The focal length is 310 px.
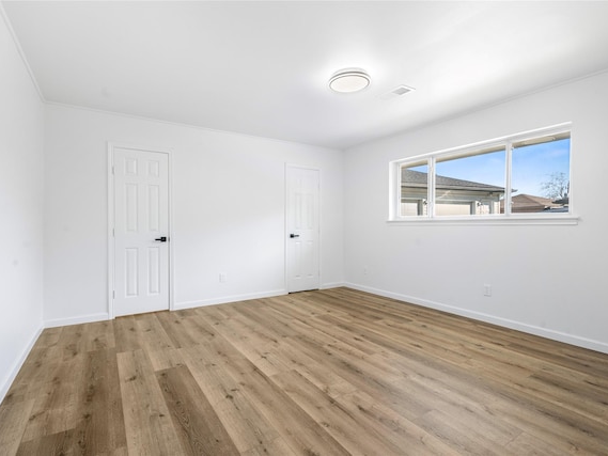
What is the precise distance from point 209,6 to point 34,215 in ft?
8.88

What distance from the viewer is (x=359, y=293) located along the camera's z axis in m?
5.28

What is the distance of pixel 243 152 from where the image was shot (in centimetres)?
479

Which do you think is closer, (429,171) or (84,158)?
(84,158)

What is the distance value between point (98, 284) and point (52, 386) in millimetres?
1728

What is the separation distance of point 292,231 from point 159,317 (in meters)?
2.45

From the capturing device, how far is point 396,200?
5.00m

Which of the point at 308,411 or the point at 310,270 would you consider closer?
the point at 308,411

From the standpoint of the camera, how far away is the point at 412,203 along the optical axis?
481cm

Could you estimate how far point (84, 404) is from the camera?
1.95m

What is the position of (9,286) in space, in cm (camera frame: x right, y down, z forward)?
(-218, 43, 220)

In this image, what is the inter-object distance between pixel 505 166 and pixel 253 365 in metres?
3.57

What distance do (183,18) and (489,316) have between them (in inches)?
167

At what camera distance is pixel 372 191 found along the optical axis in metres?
5.26

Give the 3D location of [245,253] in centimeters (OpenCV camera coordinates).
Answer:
(-93, 40, 480)

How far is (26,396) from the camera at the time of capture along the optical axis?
2.04m

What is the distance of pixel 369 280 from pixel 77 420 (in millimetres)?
4319

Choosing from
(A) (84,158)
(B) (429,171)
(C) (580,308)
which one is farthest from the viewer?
(B) (429,171)

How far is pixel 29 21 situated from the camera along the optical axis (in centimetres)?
210

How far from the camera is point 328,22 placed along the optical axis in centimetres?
216

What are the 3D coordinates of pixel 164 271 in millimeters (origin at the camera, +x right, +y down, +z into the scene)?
(-1903, 595, 4102)

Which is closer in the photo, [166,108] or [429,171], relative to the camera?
[166,108]

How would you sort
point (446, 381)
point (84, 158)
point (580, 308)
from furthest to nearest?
1. point (84, 158)
2. point (580, 308)
3. point (446, 381)
